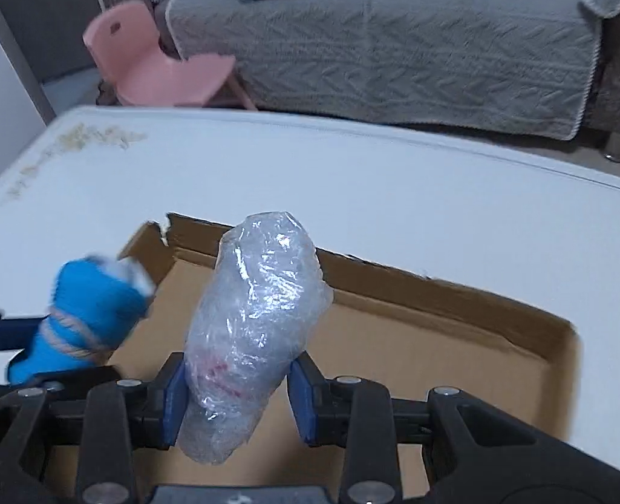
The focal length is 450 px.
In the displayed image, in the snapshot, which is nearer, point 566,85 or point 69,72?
point 566,85

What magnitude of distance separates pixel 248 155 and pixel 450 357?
0.910 feet

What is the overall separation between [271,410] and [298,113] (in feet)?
3.456

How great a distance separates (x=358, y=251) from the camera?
13.44 inches

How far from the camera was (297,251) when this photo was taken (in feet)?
0.420

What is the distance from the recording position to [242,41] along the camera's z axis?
1.075 m

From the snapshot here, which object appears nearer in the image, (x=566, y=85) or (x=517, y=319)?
(x=517, y=319)

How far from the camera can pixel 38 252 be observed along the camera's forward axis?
1.290 feet

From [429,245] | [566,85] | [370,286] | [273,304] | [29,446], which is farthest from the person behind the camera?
[566,85]

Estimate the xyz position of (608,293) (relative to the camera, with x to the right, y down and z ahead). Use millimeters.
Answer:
(227, 29, 284)

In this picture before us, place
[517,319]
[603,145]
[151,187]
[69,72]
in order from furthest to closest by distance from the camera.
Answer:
[69,72] → [603,145] → [151,187] → [517,319]

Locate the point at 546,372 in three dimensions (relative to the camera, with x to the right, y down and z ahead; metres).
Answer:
(0.152, 0.073, 0.249)

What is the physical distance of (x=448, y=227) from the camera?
34.4 cm

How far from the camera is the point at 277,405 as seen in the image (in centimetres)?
26.4

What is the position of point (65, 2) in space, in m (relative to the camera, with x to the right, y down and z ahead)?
(-1.087, -1.187, 1.625)

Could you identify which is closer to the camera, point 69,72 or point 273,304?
point 273,304

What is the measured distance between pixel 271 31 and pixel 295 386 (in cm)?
108.8

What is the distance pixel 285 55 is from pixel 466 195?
86.4cm

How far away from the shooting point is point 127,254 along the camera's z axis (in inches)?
11.81

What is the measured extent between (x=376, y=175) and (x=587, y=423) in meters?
0.265

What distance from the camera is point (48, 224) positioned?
42.0cm

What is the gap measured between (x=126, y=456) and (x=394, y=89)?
111.5 cm

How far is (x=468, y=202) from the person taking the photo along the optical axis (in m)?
0.358
